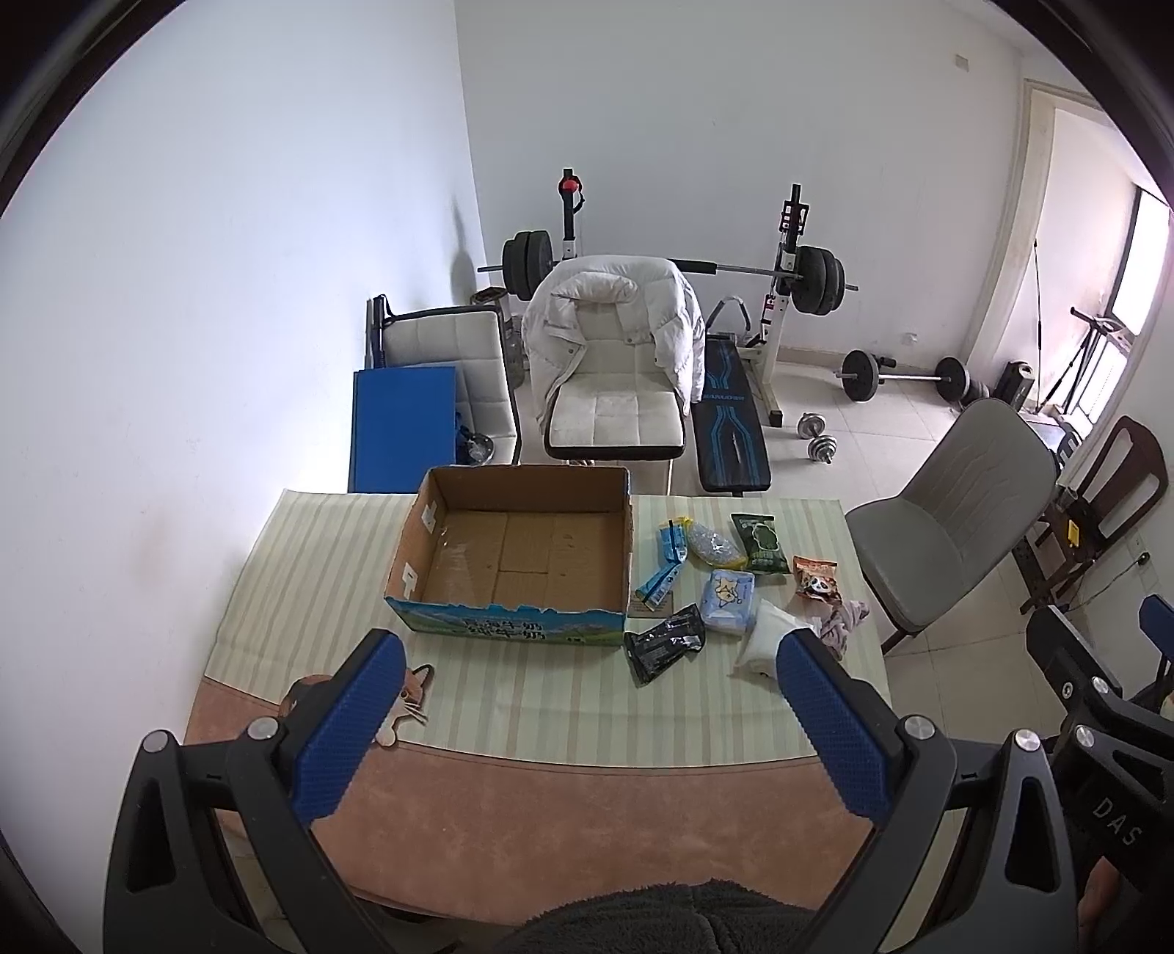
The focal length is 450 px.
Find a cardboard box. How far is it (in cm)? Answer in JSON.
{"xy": [523, 551], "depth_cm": 71.9}
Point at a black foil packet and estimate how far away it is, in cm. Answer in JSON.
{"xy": [654, 650], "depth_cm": 58.8}
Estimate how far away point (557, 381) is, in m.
1.53
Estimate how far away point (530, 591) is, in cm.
67.2
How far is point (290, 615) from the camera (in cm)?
64.1
